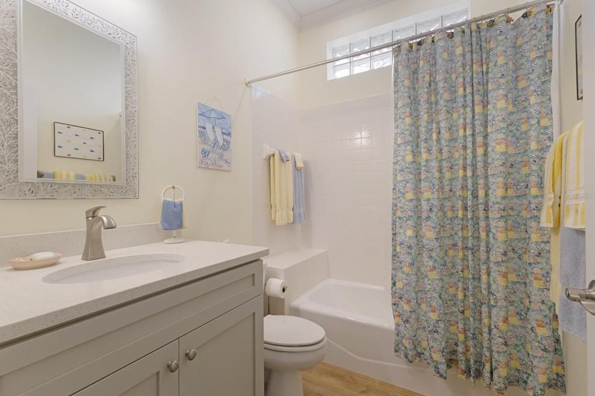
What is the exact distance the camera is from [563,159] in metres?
1.00

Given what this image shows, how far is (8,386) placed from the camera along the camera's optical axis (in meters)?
0.50

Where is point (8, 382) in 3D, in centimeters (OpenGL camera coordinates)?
(-53, -34, -50)

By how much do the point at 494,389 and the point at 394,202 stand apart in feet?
3.66

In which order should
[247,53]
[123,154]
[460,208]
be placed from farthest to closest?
[247,53]
[460,208]
[123,154]

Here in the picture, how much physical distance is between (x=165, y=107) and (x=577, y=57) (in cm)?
194

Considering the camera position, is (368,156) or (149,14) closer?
(149,14)

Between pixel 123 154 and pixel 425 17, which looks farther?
pixel 425 17

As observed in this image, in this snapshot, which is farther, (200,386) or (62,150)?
(62,150)

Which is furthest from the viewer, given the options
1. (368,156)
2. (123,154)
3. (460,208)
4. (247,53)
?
(368,156)

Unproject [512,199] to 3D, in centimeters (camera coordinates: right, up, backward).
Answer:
(115, -1, -149)

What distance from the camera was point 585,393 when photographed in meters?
1.15

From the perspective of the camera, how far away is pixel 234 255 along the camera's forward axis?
3.52 feet

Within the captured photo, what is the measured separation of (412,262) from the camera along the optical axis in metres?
1.69

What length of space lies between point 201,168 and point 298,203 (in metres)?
1.13

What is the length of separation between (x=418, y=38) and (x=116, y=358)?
2096mm

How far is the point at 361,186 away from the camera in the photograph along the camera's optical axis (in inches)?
104

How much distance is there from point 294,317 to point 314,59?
8.29ft

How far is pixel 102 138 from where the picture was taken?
1195 millimetres

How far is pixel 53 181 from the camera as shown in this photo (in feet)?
3.43

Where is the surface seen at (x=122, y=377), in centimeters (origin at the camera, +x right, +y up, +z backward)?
(-43, -44, -67)

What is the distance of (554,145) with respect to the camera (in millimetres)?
1078

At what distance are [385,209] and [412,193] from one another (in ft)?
2.77
